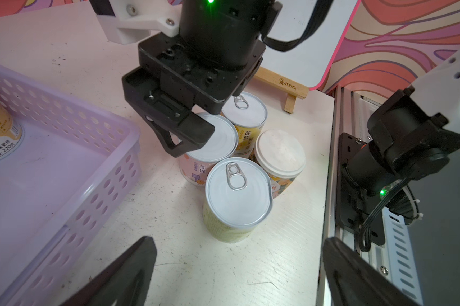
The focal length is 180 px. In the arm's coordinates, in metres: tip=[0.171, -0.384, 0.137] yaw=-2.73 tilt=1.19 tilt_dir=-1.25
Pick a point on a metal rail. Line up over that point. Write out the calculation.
Metal rail: at (333, 183)
Spot straight below the gripper: (212, 277)
Error right in the picture ≈ 0.188 m
Error up in the picture ≈ 0.126 m
Picture right, in the arm's axes = (cos(yaw), sin(yaw)) = (cos(-2.73), sin(-2.73)) = (-0.916, -0.400)
Picture up, in the arm's axes = (-sin(yaw), cos(yaw)) = (0.400, -0.916)
Move = error right · picture right + error up · picture up = 0.188 · (-0.916, -0.400) + 0.126 · (0.400, -0.916) = (-0.122, -0.191) m
New position = tip + move = (0.171, -0.384) + (-0.122, -0.191) = (0.049, -0.575) m
Length of the move = √((-0.122)² + (-0.191)²) = 0.227 m
Lined up before the move (within 0.02 m)? 0.227 ≥ 0.02, so no
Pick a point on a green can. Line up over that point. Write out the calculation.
Green can: at (238, 193)
Spot straight below the gripper: (212, 277)
Error right in the picture ≈ 0.014 m
Error up in the picture ≈ 0.062 m
Picture right, in the arm's axes = (cos(yaw), sin(yaw)) = (cos(-2.73), sin(-2.73)) = (-0.916, -0.400)
Picture up, in the arm's axes = (-sin(yaw), cos(yaw)) = (0.400, -0.916)
Move = error right · picture right + error up · picture up = 0.014 · (-0.916, -0.400) + 0.062 · (0.400, -0.916) = (0.012, -0.062) m
New position = tip + move = (0.171, -0.384) + (0.012, -0.062) = (0.183, -0.446) m
Length of the move = √(0.012² + (-0.062)²) = 0.063 m
Lined up before the move (within 0.02 m)? 0.063 ≥ 0.02, so no
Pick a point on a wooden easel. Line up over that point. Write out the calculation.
Wooden easel: at (288, 92)
Spot straight below the gripper: (212, 277)
Error right in the picture ≈ 0.119 m
Error up in the picture ≈ 0.284 m
Picture right, in the arm's axes = (cos(yaw), sin(yaw)) = (cos(-2.73), sin(-2.73)) = (-0.916, -0.400)
Picture up, in the arm's axes = (-sin(yaw), cos(yaw)) = (0.400, -0.916)
Move = error right · picture right + error up · picture up = 0.119 · (-0.916, -0.400) + 0.284 · (0.400, -0.916) = (0.005, -0.308) m
New position = tip + move = (0.171, -0.384) + (0.005, -0.308) = (0.176, -0.692) m
Length of the move = √(0.005² + (-0.308)²) = 0.308 m
Lined up before the move (within 0.02 m)? 0.308 ≥ 0.02, so no
